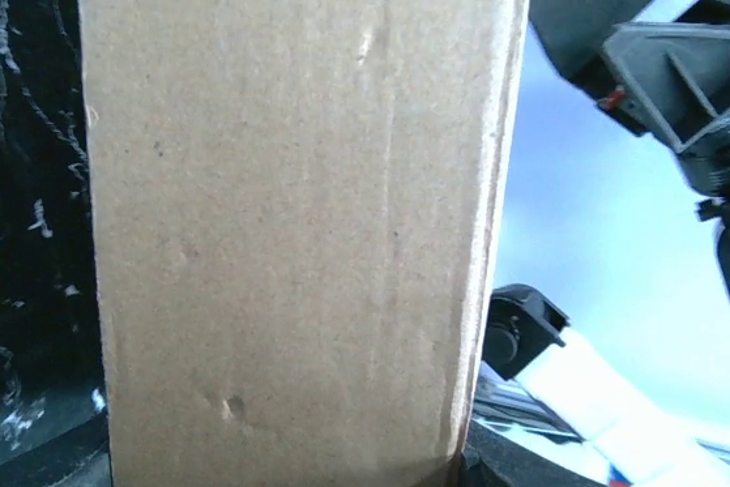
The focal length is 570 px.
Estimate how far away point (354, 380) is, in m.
0.088
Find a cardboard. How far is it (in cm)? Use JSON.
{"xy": [301, 123], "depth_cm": 7.8}
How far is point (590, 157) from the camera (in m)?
0.674
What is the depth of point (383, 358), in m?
0.087
